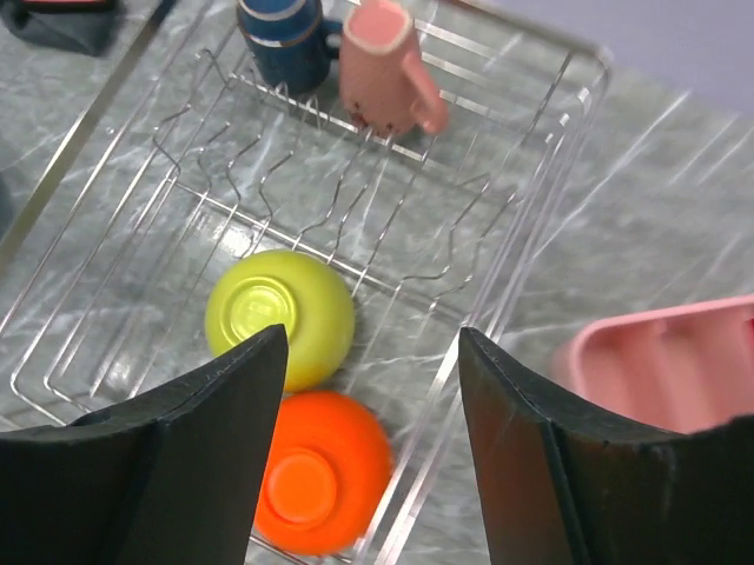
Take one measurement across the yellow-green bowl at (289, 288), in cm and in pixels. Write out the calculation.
True size ≈ 10.3 cm
Opposite edges: (218, 283), (348, 349)
Size in pixels = √((348 - 218)² + (349 - 283)²) = 146 px
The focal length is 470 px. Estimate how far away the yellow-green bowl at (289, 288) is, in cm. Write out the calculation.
Distance from the camera = focal length · true size / size in pixels = 470 · 10.3 / 146 = 33.2 cm
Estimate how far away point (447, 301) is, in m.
0.386
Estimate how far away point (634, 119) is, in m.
0.406
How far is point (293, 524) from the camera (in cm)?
28.4
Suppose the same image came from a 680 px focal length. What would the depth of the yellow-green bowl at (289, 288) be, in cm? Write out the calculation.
Distance from the camera = focal length · true size / size in pixels = 680 · 10.3 / 146 = 48.0 cm
